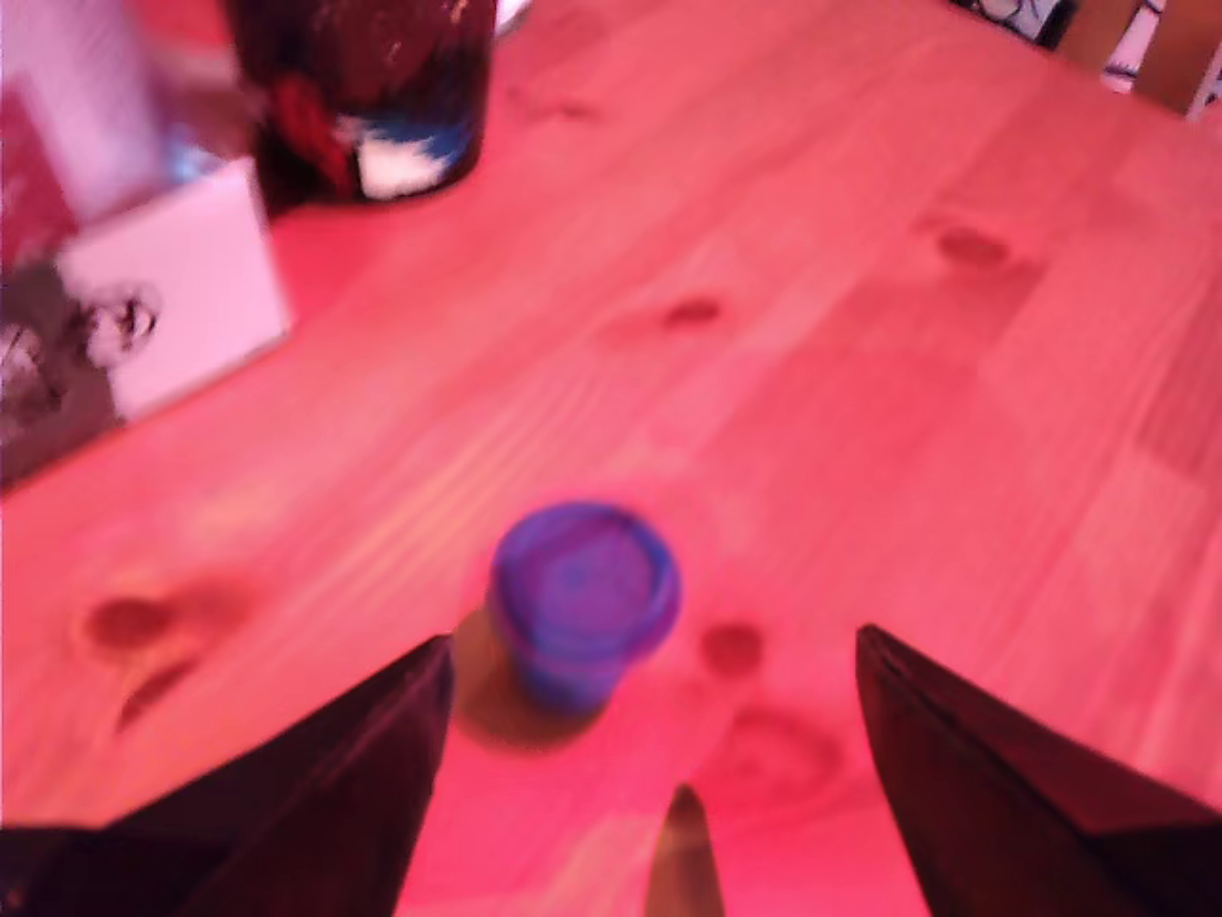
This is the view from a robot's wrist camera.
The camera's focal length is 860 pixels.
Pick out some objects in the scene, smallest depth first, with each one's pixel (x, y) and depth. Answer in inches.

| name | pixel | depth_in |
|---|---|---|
| blue plastic bottle cap | [592, 589] | 6.0 |
| dark glass jar | [371, 100] | 9.1 |

